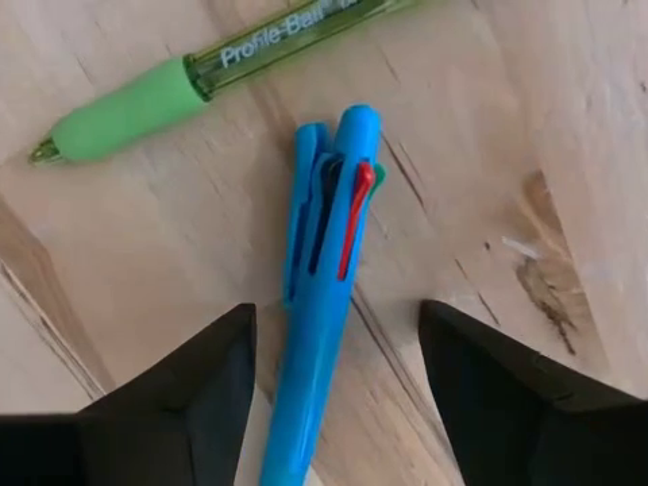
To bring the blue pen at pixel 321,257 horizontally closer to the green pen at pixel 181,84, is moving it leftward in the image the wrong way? no
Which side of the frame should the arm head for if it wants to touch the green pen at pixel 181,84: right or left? left
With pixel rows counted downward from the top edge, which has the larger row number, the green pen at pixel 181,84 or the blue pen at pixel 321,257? the blue pen
